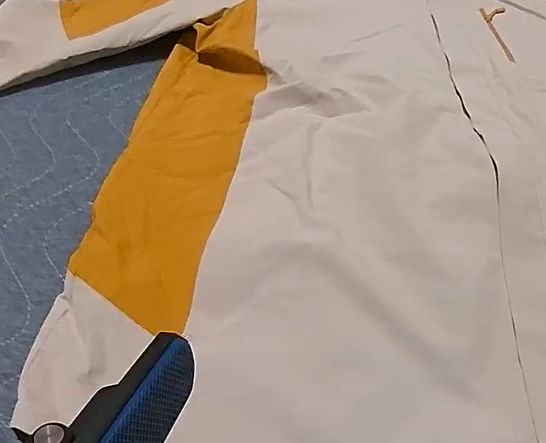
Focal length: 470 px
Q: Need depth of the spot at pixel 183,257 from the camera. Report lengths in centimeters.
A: Depth: 31.5 centimeters.
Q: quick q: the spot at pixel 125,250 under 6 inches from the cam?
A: no
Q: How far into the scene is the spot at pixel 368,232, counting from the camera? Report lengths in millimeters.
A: Approximately 310 millimeters.
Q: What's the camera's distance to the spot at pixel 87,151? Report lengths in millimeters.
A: Maybe 409 millimeters.
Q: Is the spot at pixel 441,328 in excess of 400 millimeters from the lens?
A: no
